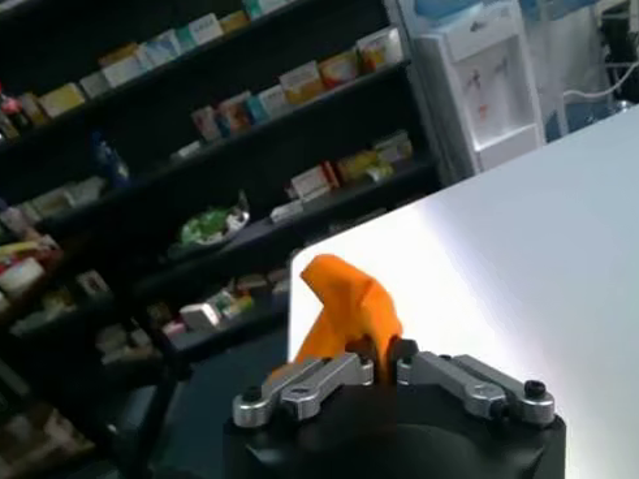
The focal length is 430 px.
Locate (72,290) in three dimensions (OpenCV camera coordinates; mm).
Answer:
(-1113, 233, 2032)

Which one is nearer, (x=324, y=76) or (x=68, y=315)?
(x=324, y=76)

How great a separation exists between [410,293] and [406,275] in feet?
0.114

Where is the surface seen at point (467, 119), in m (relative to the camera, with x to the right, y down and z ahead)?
(0.531, -0.429, 1.485)

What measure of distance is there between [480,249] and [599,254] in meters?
0.120

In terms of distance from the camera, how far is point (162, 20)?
5.394 ft

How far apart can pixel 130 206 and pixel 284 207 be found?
2.278ft

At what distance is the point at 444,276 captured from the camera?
0.454 meters

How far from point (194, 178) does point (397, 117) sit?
913mm

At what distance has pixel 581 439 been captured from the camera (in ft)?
0.835

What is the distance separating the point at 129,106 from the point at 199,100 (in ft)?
0.908

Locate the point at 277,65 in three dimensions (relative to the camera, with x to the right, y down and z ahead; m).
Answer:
(-0.162, -0.692, 1.730)

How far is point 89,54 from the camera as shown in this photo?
1.691 meters

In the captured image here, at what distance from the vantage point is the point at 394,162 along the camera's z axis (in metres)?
1.780

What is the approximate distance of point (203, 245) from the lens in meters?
1.761

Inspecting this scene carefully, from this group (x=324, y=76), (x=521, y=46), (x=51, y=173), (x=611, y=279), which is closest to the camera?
(x=611, y=279)

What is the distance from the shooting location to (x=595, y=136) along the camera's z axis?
55.4 centimetres

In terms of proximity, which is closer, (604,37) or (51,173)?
(604,37)

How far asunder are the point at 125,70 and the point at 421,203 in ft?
4.425

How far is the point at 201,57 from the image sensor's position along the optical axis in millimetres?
1701

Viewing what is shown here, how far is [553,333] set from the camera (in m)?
0.329

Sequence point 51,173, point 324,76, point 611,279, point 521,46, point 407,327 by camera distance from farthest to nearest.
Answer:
point 51,173, point 324,76, point 521,46, point 407,327, point 611,279

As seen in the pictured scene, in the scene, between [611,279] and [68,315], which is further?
[68,315]
